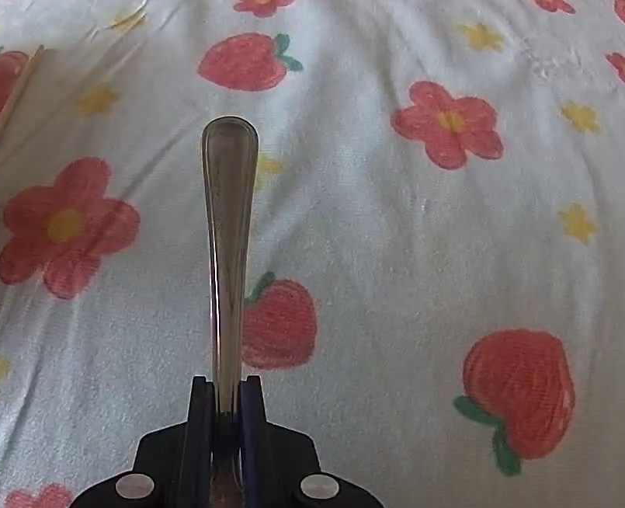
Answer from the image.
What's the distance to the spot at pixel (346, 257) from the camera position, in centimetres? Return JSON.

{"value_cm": 18.1}

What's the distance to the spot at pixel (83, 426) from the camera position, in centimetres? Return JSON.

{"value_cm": 14.6}

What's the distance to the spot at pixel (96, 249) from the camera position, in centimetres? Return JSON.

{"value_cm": 17.9}

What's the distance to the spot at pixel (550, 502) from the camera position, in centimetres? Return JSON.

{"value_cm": 14.0}

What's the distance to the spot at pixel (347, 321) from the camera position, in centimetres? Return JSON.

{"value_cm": 16.9}

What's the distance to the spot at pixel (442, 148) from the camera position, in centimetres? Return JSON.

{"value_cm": 20.9}

